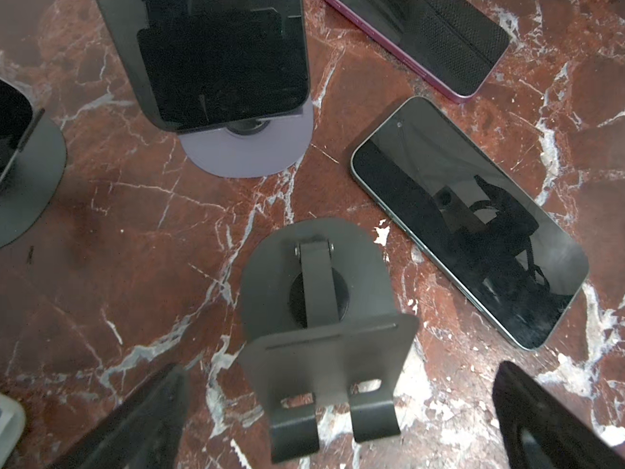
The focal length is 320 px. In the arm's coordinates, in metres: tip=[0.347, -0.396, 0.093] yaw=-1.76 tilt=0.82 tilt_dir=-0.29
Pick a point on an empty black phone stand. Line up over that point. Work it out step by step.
Empty black phone stand: pixel (321, 304)
Going straight down, the gripper lands at: (325, 354)
Gap right in the image ≈ -0.003 m
Gap up in the image ≈ 0.023 m
Image right, in the arm's axes = (cos(yaw), sin(yaw)) = (cos(-1.76), sin(-1.76)) = (-0.188, -0.982)
Image up, in the arm's axes = (-sin(yaw), cos(yaw)) = (0.982, -0.188)
Move = gap right × image right + gap up × image up = -0.003 × (-0.188, -0.982) + 0.023 × (0.982, -0.188) = (0.023, -0.001) m
New position = tip + move = (0.347, -0.396) + (0.023, -0.001) = (0.370, -0.397) m
Distance to move = √(0.023² + (-0.001)²) = 0.023 m
Lined up already (within 0.02 m)? 0.023 ≥ 0.02, so no
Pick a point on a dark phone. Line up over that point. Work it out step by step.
Dark phone: pixel (470, 219)
Going straight down, the gripper lands at: (325, 354)
Gap right in the image ≈ 0.086 m
Gap up in the image ≈ 0.070 m
Image right, in the arm's axes = (cos(yaw), sin(yaw)) = (cos(-1.76), sin(-1.76)) = (-0.188, -0.982)
Image up, in the arm's axes = (-sin(yaw), cos(yaw)) = (0.982, -0.188)
Move = gap right × image right + gap up × image up = 0.086 × (-0.188, -0.982) + 0.070 × (0.982, -0.188) = (0.053, -0.098) m
New position = tip + move = (0.347, -0.396) + (0.053, -0.098) = (0.400, -0.494) m
Distance to move = √(0.053² + (-0.098)²) = 0.111 m
Lined up already (within 0.02 m)? 0.111 ≥ 0.02, so no
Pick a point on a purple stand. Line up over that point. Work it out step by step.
Purple stand: pixel (247, 155)
Going straight down, the gripper lands at: (325, 354)
Gap right in the image ≈ -0.050 m
Gap up in the image ≈ 0.105 m
Image right, in the arm's axes = (cos(yaw), sin(yaw)) = (cos(-1.76), sin(-1.76)) = (-0.188, -0.982)
Image up, in the arm's axes = (-sin(yaw), cos(yaw)) = (0.982, -0.188)
Move = gap right × image right + gap up × image up = -0.050 × (-0.188, -0.982) + 0.105 × (0.982, -0.188) = (0.113, 0.029) m
New position = tip + move = (0.347, -0.396) + (0.113, 0.029) = (0.460, -0.367) m
Distance to move = √(0.113² + 0.029²) = 0.117 m
Lined up already (within 0.02 m)? 0.117 ≥ 0.02, so no
